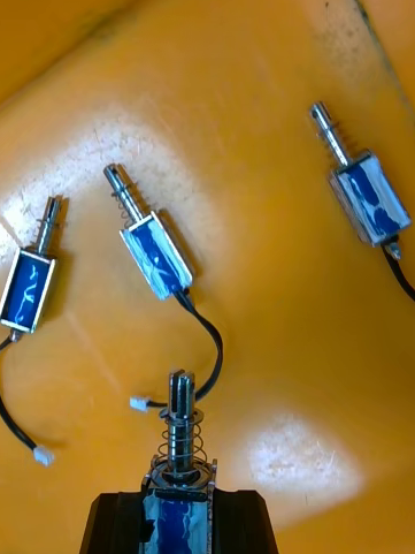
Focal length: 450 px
Operator: What depth does the camera see the point at (22, 67) at?
1: 15.2 cm
2: 2.1 cm
3: 7.8 cm
4: 4.0 cm
Robot: 1: 15.2 cm
Operator: checking depth order, the point at (144, 38) or the point at (44, 346) nearer the camera?
1: the point at (144, 38)
2: the point at (44, 346)
Robot: 1: the point at (144, 38)
Operator: How far from the camera would you say the point at (298, 221) is?
1: 8.9 cm
2: 17.4 cm
Robot: 2: 17.4 cm
Operator: If you stretched a string from the point at (44, 346) straight to the point at (21, 211), how long would it be?
1: 2.7 cm
2: 5.6 cm
Robot: 2: 5.6 cm
Operator: What is the depth value of the point at (129, 177)?
1: 8.6 cm
2: 17.1 cm
3: 6.0 cm
4: 12.1 cm
Robot: 2: 17.1 cm
Operator: Not the pixel distance, the real one: how far is the point at (144, 38) from the point at (193, 23)? I need it in cm.
Robot: 1.8 cm
